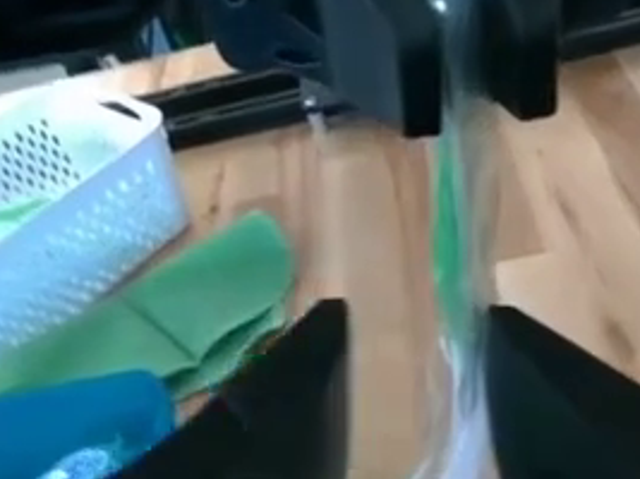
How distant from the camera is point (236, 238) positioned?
500 millimetres

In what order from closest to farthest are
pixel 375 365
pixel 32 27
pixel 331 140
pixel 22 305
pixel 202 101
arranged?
1. pixel 32 27
2. pixel 375 365
3. pixel 22 305
4. pixel 331 140
5. pixel 202 101

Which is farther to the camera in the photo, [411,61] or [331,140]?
[331,140]

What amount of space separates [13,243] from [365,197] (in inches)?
8.79

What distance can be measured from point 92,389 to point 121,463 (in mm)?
36

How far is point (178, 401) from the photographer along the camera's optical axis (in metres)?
0.431

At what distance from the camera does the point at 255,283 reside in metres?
0.476

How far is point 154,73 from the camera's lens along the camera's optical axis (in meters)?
0.731

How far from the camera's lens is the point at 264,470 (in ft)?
0.204

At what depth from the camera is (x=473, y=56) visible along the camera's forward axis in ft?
0.294

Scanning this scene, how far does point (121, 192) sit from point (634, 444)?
1.472ft

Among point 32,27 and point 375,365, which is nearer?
point 32,27

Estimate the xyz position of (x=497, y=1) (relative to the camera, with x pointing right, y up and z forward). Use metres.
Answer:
(0.019, 0.026, 0.083)

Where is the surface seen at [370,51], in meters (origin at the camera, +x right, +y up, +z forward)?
(0.006, 0.021, 0.087)

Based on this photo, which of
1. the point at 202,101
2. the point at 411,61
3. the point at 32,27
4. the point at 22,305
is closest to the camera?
the point at 411,61

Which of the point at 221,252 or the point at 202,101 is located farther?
the point at 202,101

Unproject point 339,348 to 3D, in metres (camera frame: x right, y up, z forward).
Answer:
(0.002, -0.013, 0.090)

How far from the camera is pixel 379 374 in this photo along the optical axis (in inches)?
16.17

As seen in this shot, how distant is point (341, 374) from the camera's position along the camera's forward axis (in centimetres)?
8.8

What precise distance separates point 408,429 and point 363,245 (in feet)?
0.469

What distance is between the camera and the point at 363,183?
541mm

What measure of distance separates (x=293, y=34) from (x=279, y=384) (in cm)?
8.0
